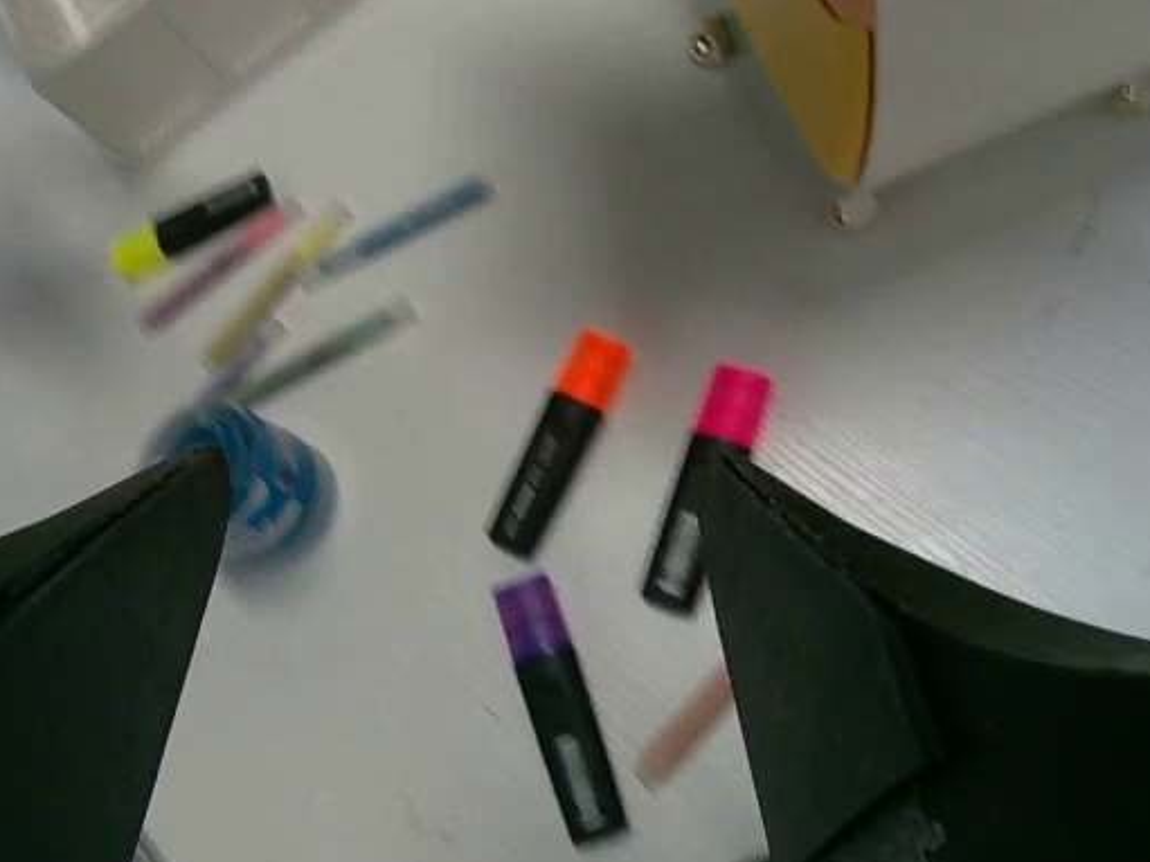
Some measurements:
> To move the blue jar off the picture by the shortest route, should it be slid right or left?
Left.
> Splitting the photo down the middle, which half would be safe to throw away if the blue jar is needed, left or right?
Right.
